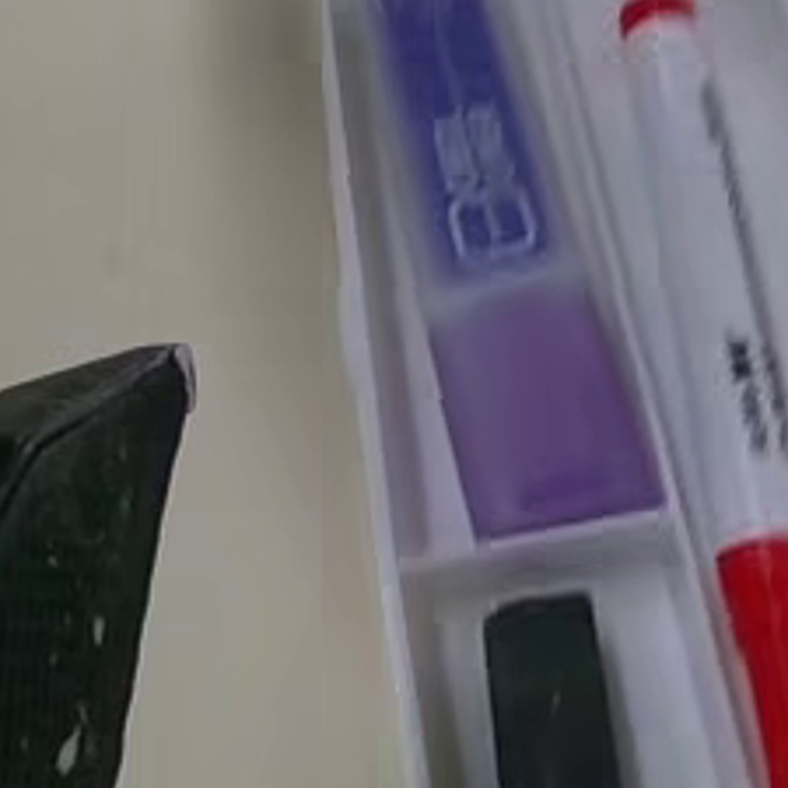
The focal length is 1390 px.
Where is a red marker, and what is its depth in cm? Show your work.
Pixel: (751, 509)
Edge pixels: (694, 408), (784, 389)
Span in pixels = sqrt((784 - 694)^2 + (408 - 389)^2) = 92 px
Physical span ≈ 1.3 cm
Depth = focal length * physical span / span in pixels = 1390 * 1.3 / 92 = 19.6 cm
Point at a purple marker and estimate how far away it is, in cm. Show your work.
Pixel: (541, 422)
Edge pixels: (417, 261), (566, 224)
Span in pixels = sqrt((566 - 417)^2 + (261 - 224)^2) = 154 px
Physical span ≈ 2.3 cm
Depth = focal length * physical span / span in pixels = 1390 * 2.3 / 154 = 20.8 cm
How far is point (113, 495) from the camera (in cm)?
8.8
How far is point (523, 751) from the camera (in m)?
0.173
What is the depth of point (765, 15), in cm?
24.6
